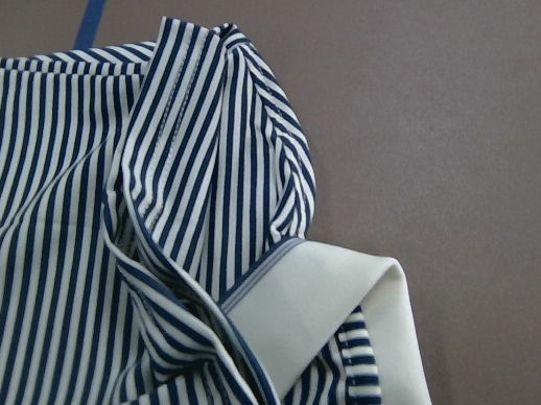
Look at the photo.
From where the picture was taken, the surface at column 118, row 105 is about 22 centimeters away.
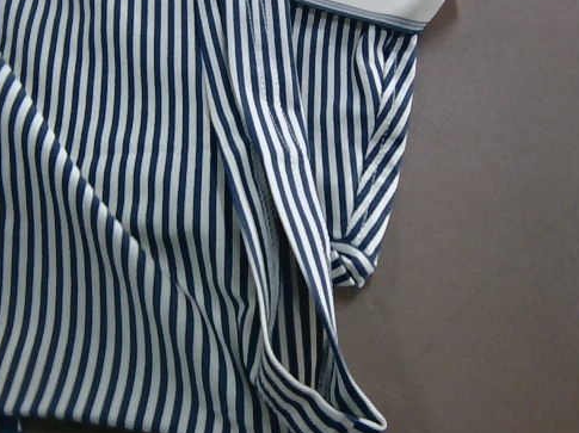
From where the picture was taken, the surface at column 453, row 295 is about 22 centimeters away.
